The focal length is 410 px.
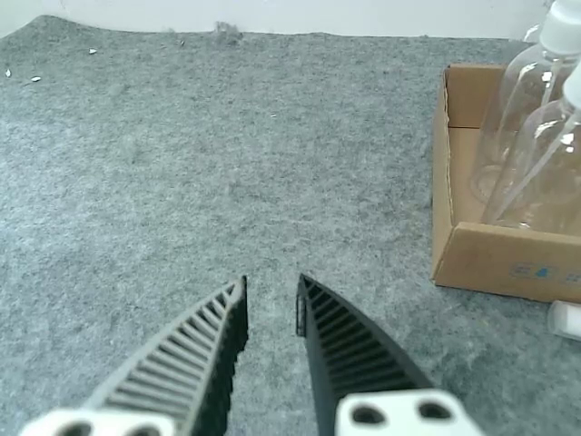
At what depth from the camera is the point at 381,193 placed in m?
0.29

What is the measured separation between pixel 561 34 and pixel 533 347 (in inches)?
5.96

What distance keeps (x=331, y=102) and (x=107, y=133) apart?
20.3 centimetres

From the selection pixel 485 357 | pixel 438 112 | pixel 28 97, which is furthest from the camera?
pixel 28 97

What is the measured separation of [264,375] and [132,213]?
0.520 ft

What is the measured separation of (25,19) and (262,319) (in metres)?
0.53

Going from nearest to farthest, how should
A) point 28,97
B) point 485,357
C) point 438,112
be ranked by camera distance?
1. point 485,357
2. point 438,112
3. point 28,97

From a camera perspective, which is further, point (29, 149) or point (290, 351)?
point (29, 149)

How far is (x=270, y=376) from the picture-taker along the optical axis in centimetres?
21.4

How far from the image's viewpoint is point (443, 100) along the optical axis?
0.28 metres

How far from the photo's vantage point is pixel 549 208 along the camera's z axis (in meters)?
0.21

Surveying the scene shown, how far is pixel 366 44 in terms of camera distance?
430 mm

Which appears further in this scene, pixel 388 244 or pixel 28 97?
pixel 28 97

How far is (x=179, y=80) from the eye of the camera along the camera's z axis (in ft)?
1.37

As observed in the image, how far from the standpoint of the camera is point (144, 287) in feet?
0.84

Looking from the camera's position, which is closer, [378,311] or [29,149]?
[378,311]

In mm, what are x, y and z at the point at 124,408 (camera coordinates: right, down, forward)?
(-31, 36, 78)

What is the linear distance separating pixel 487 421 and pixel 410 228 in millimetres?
118

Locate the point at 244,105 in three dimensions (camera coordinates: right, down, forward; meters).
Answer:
(-0.041, -0.106, 0.377)

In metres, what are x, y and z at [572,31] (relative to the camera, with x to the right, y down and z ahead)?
(0.126, -0.084, 0.181)

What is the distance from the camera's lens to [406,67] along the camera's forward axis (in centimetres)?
39.6

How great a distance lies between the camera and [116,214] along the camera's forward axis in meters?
0.30

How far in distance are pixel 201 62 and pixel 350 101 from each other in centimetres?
17.4
